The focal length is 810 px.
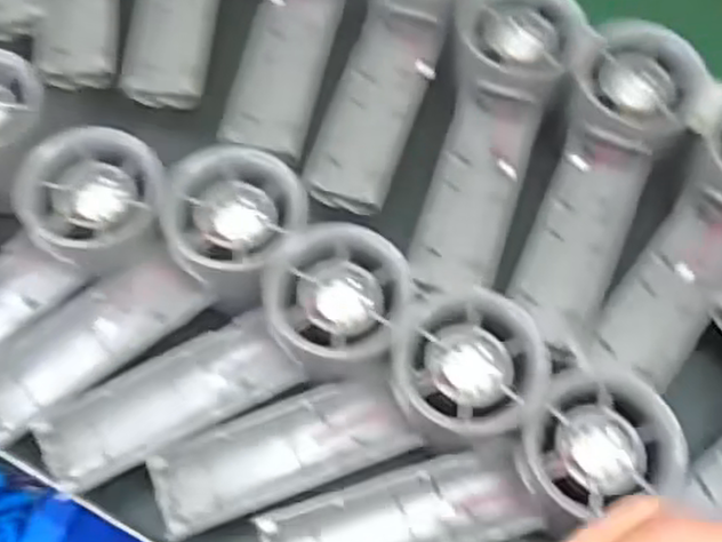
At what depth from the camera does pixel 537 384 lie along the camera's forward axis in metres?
0.308

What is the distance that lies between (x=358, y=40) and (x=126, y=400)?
20.6 cm

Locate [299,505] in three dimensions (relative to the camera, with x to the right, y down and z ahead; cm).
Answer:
(-2.4, 9.1, 31.0)

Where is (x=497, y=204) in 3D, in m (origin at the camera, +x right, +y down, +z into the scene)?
(0.062, -0.030, 0.369)

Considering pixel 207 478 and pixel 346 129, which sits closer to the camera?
pixel 207 478

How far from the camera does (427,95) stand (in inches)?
15.83

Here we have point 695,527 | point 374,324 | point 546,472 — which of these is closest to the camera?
point 695,527

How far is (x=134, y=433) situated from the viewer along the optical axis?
33.4 centimetres

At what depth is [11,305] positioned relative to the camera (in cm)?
35.2

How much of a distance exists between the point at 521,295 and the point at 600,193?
0.066m

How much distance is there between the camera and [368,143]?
1.285 ft

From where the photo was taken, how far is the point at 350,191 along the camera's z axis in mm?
379

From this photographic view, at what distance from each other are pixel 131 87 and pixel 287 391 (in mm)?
171

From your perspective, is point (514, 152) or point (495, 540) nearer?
point (495, 540)

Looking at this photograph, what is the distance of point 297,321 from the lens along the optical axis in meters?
0.325

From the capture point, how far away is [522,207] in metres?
0.369

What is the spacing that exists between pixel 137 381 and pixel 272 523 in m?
0.083

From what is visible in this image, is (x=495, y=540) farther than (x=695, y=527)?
Yes

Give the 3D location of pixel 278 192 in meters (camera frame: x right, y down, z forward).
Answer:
(-0.036, -0.033, 0.351)

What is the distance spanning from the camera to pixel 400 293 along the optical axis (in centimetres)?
32.8

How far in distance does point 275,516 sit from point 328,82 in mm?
206

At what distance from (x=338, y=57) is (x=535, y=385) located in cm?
19.4

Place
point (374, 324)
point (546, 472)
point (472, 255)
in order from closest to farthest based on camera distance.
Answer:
point (546, 472)
point (374, 324)
point (472, 255)
